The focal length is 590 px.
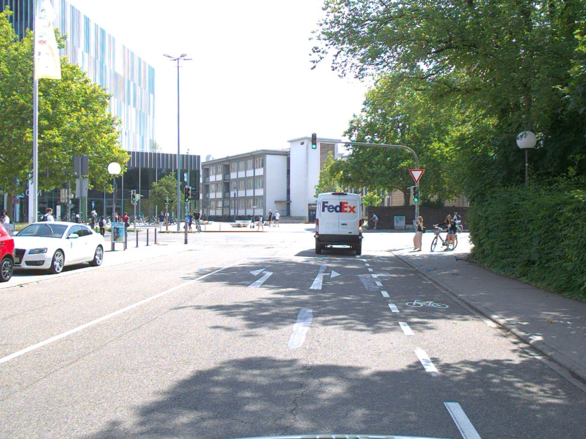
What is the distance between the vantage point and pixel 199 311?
31.6 feet

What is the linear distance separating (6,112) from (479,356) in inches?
1327

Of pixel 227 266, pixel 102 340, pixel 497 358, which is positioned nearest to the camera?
pixel 497 358

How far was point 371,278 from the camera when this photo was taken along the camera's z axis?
15.6 metres

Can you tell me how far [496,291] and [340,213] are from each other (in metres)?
12.5

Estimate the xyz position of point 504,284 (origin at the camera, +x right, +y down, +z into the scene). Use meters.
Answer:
(4.94, 1.45, 13.62)

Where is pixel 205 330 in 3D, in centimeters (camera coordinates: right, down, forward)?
(-118, 142, 800)

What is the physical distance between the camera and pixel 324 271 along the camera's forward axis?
16.8 m

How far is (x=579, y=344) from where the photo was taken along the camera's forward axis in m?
7.08

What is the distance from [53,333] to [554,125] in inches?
693

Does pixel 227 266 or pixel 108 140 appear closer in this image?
pixel 227 266

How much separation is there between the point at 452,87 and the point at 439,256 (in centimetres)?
738

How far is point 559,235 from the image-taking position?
41.4ft

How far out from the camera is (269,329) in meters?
8.11

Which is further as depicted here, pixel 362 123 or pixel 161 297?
pixel 362 123

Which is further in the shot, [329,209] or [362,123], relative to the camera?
[362,123]

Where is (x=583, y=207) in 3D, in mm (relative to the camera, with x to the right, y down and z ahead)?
(5625, -218, 11224)

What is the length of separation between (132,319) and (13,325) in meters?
1.67

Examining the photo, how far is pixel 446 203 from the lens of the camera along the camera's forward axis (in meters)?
78.1

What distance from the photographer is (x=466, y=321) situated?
29.8 feet

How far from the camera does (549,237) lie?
1297cm

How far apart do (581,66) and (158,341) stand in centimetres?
833

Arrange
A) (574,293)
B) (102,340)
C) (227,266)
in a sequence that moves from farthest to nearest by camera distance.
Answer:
(227,266)
(574,293)
(102,340)
